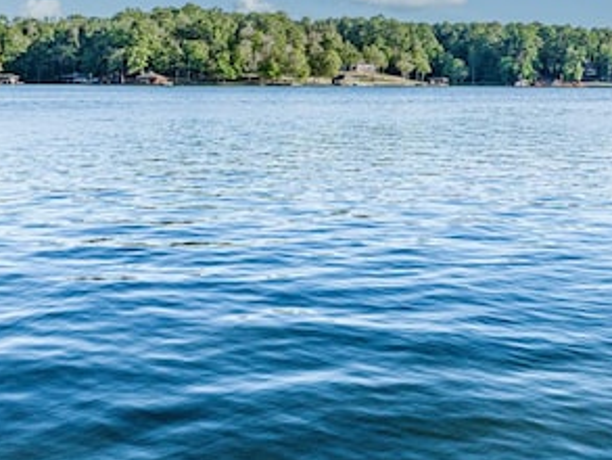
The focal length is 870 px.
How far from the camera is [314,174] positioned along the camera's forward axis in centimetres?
3558

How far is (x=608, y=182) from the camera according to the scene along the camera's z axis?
105 ft

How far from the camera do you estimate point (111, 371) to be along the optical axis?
1174cm

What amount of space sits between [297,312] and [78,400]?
457cm

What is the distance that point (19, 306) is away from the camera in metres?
15.4

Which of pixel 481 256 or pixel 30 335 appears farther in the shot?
pixel 481 256

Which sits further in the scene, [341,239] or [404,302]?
[341,239]

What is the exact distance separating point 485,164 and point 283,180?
10998 millimetres

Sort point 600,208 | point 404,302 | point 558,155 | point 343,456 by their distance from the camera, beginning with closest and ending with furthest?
point 343,456 < point 404,302 < point 600,208 < point 558,155

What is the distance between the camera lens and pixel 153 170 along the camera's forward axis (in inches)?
1489

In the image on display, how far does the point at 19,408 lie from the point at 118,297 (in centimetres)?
546

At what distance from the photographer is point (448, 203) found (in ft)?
88.1

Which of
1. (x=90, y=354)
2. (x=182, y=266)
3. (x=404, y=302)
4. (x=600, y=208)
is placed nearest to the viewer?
(x=90, y=354)

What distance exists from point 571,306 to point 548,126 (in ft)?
195

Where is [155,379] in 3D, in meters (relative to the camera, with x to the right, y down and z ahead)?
(-1.80, 1.80, 11.35)

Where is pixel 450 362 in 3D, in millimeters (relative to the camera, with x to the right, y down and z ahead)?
(1907, 1739, 11538)

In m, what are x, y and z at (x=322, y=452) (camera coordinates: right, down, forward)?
(0.19, 2.14, 8.80)

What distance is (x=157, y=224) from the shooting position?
23.9m

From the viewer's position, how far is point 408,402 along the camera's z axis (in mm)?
10096

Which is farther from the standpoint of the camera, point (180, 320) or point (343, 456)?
point (180, 320)

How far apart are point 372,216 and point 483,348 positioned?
1269cm

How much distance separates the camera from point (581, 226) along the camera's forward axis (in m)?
22.4

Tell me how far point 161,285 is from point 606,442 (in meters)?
10.0
